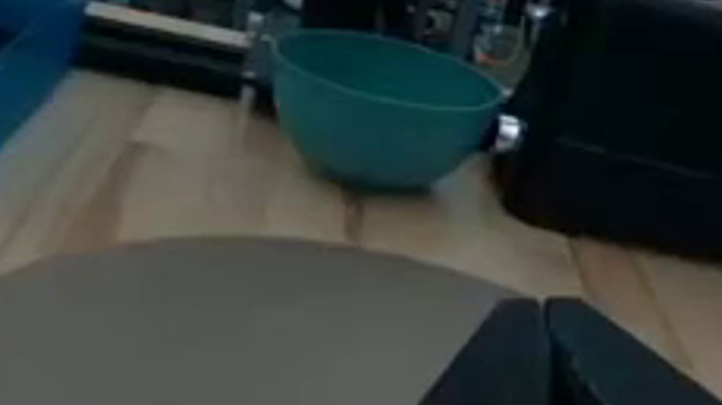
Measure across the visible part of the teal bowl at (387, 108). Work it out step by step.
True size ≈ 13.6 cm
Edges: (275, 96), (488, 131)
Apparent size = sqrt((488 - 275)^2 + (131 - 96)^2) = 216 px
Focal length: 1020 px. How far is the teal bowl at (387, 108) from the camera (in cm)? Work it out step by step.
Distance = focal length * true size / apparent size = 1020 * 13.6 / 216 = 64.2 cm
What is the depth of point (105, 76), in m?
0.726
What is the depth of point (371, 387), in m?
0.438
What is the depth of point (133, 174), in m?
0.583
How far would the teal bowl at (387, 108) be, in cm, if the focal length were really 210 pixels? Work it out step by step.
Distance = focal length * true size / apparent size = 210 * 13.6 / 216 = 13.2 cm
